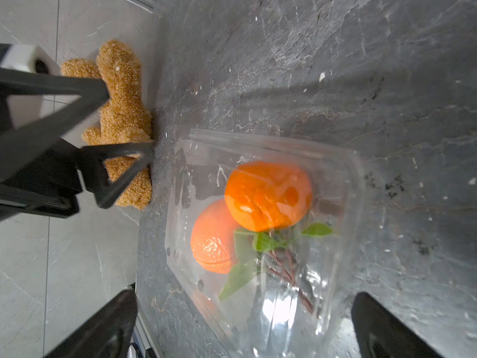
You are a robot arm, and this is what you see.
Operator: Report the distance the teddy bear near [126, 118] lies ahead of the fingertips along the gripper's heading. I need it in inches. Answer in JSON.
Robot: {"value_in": 14.4}
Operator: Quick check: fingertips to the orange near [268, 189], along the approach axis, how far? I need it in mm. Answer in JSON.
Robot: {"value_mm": 65}
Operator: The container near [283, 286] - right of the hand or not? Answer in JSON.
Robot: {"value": true}
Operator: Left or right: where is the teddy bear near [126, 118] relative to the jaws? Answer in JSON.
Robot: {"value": "left"}
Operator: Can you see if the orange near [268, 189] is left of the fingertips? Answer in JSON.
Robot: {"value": false}
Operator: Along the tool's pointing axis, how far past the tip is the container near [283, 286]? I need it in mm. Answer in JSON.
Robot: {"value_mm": 65}
